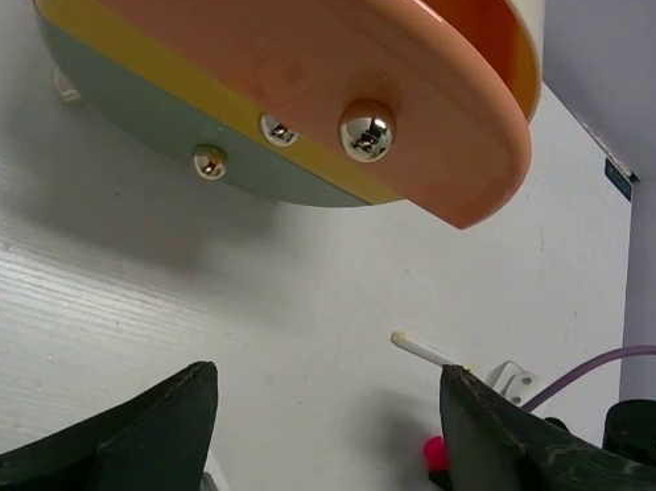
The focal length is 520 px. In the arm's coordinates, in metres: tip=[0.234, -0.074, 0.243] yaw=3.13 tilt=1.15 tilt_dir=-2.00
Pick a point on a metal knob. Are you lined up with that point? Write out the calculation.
Metal knob: pixel (368, 123)
Going straight down, the gripper lands at: (85, 371)
Gap right in the picture: about 0.033 m
Gap up in the picture: about 0.092 m
Picture right, in the arm's axes = (cos(yaw), sin(yaw)) = (cos(3.13), sin(3.13)) = (-1.000, 0.012)
Picture up, in the arm's axes = (-sin(yaw), cos(yaw)) = (-0.012, -1.000)
Move = gap right * picture right + gap up * picture up = 0.033 * (-1.000, 0.012) + 0.092 * (-0.012, -1.000) = (-0.034, -0.092) m
Target = tip + move = (0.234, -0.074) + (-0.034, -0.092) = (0.200, -0.166) m
Distance to move = sqrt((-0.034)^2 + (-0.092)^2) = 0.098 m
Lined up (within 0.02 m)? 0.098 >= 0.02, so no
